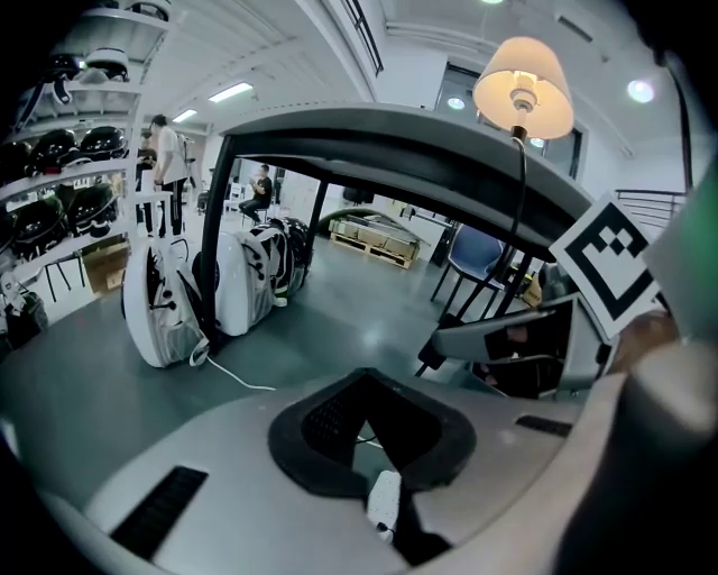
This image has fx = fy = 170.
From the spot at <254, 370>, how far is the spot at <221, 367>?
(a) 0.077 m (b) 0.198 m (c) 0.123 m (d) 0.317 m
(c) 0.123 m
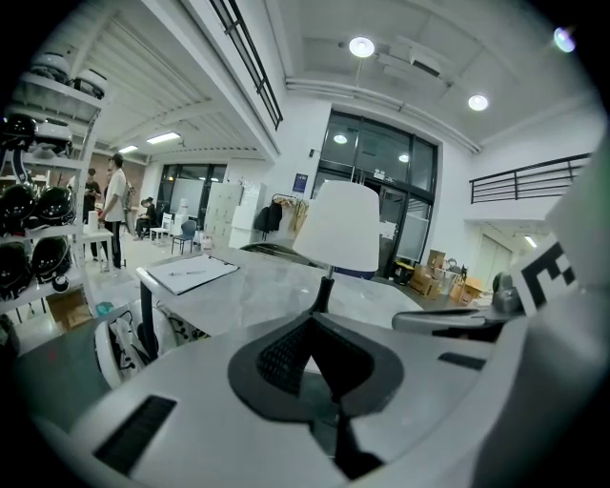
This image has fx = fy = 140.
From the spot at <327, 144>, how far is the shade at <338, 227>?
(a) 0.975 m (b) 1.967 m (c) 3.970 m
(c) 3.970 m
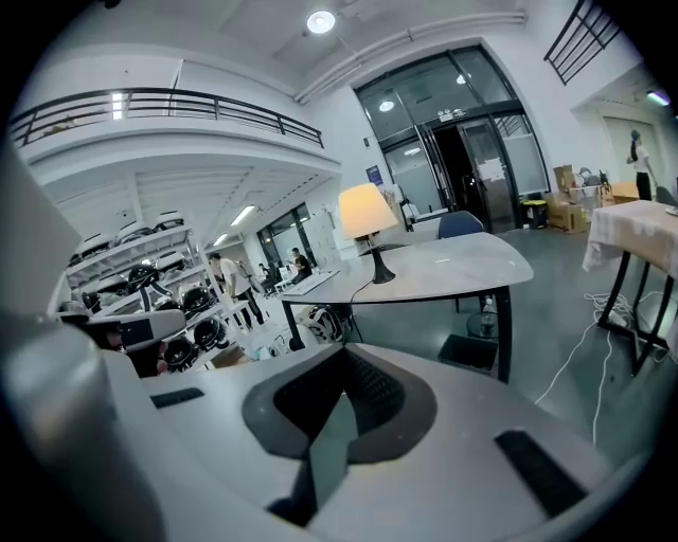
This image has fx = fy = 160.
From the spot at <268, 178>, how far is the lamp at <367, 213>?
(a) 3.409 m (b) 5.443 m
(a) 3.409 m
